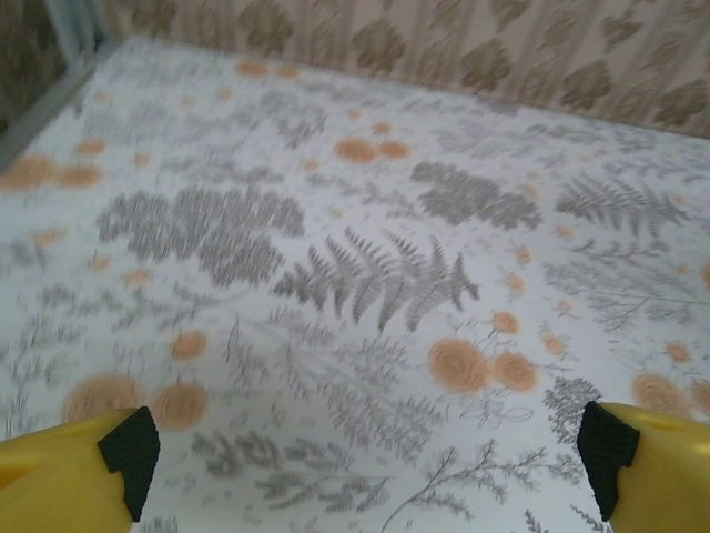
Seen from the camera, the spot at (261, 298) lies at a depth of 0.301 m.
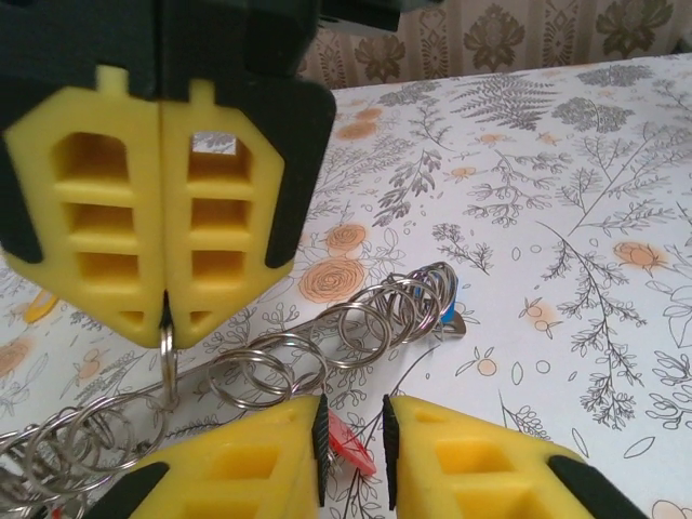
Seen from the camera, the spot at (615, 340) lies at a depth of 0.179 m.
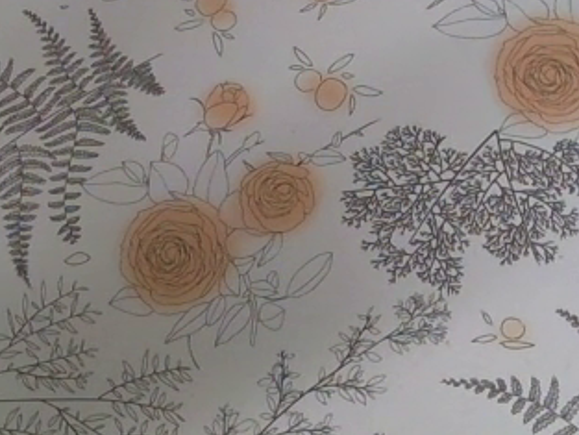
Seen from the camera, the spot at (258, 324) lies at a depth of 0.247 m.
